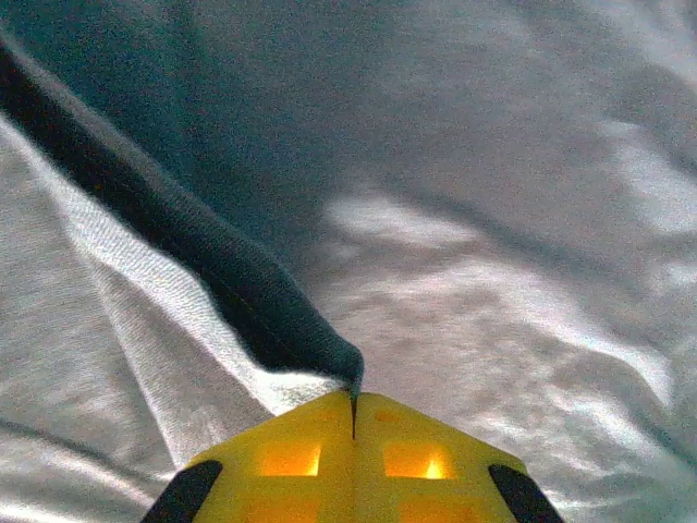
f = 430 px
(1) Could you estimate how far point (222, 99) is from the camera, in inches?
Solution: Close to 4.5 inches.
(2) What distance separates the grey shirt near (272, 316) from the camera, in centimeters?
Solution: Somewhere near 12.7 centimeters.
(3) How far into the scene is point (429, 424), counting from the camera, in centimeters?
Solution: 7.5 centimeters, roughly.
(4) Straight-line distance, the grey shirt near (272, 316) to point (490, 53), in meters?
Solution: About 0.105 meters, straight-line.
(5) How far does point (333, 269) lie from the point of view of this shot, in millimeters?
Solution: Looks like 143 millimeters.
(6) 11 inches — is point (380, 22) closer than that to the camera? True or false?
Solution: true
